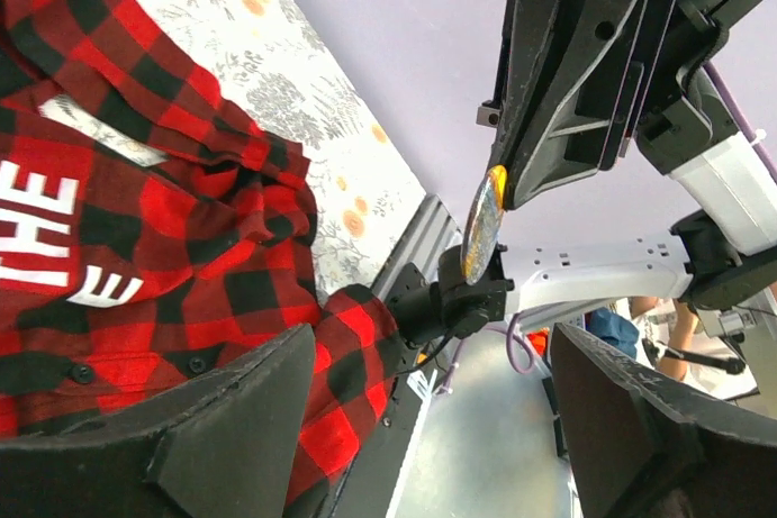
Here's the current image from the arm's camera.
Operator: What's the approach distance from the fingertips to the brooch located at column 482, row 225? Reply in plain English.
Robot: Looking down the gripper's axis, the fingertips are behind the brooch located at column 482, row 225 by 4.0 cm.
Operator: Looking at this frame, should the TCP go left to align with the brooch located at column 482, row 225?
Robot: No.
